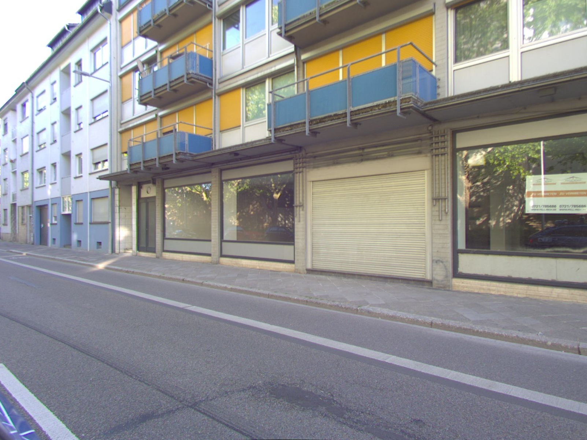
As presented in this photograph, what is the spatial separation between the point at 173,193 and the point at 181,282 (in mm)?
6731

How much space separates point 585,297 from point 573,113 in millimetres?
3143

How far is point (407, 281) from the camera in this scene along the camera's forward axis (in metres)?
8.49

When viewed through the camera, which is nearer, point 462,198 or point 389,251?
point 462,198

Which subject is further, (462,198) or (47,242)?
(47,242)

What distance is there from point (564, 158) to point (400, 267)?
6777 millimetres

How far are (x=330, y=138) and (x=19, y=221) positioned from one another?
3335 cm

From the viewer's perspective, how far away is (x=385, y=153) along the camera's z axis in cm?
874

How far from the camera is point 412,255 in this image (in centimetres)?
849

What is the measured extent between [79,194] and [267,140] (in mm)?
17130

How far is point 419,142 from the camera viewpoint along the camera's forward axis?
8.29 m

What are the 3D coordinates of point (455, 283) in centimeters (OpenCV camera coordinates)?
(346, 132, 786)

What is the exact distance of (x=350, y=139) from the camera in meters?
9.45

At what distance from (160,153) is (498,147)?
10.4 metres

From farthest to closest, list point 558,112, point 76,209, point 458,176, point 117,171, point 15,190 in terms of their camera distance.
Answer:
point 15,190 > point 76,209 > point 117,171 > point 458,176 > point 558,112

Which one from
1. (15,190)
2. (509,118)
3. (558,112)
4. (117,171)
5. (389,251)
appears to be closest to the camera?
(558,112)

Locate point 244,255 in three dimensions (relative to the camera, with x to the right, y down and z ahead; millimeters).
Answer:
(-1647, 1168, 12269)

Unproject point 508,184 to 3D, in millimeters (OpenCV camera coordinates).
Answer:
(7007, -1128, 12051)

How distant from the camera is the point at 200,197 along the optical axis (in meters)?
17.2

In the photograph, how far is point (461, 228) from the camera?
25.9 ft

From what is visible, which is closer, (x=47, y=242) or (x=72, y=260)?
(x=72, y=260)

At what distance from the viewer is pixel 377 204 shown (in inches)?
358

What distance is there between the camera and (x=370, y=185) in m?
9.26
